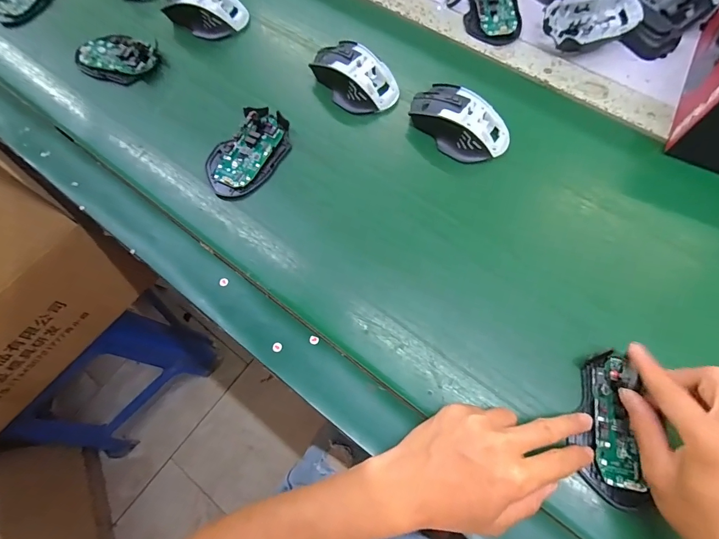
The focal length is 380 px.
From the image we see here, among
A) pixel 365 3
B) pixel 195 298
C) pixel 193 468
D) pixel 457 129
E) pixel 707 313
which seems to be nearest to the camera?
pixel 195 298

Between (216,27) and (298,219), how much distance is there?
12.32 inches

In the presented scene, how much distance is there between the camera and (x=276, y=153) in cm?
42.5

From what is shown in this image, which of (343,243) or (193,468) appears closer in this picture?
(343,243)

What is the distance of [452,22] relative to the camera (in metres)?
0.504

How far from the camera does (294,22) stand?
0.511 metres

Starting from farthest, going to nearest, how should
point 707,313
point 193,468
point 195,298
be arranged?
1. point 193,468
2. point 707,313
3. point 195,298

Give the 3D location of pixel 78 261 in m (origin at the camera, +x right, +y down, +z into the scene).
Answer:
(-0.411, -0.012, 0.551)

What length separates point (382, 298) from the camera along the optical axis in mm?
369

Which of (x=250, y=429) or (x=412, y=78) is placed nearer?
(x=412, y=78)

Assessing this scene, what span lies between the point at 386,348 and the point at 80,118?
0.462 meters

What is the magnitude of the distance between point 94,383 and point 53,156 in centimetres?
85.4

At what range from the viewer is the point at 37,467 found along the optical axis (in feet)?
2.533

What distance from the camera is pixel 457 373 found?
0.336 metres

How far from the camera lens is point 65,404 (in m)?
1.023

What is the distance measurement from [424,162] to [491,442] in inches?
11.39

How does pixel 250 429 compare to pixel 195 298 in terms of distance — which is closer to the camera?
pixel 195 298

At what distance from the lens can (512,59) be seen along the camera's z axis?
475 mm

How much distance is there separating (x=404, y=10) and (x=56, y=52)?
475mm

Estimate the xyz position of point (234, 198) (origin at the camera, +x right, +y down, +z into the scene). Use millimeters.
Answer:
(-136, -77, 410)

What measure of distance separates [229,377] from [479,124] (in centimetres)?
93.7

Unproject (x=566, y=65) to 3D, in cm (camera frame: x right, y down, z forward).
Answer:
(25.8, -25.4, 47.0)

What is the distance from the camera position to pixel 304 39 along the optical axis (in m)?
0.499
